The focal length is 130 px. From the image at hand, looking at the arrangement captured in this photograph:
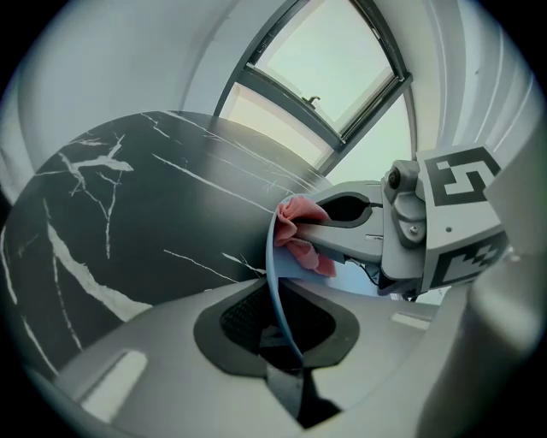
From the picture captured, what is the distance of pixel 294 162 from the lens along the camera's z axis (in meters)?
0.407

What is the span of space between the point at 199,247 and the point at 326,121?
3.483 feet

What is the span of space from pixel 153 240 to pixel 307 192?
294mm

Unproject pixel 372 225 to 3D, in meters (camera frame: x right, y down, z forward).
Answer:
(0.081, 0.007, 0.089)

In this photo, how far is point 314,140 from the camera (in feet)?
2.771

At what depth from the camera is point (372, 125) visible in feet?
2.340

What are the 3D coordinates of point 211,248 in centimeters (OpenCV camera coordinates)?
(-5.2, 2.8, 10.4)

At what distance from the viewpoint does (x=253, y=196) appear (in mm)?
180

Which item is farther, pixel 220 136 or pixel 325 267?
pixel 220 136

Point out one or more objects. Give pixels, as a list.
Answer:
- large window (334, 77)

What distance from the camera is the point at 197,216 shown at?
11.4 cm

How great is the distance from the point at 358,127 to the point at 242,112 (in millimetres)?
837

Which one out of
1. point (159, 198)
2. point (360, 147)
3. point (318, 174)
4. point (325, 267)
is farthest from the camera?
point (360, 147)

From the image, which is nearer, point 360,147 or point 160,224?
point 160,224

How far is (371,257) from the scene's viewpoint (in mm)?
78

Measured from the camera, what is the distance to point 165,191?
0.352 feet

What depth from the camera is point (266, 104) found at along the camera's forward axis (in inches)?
22.83

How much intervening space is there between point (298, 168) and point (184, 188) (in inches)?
13.52
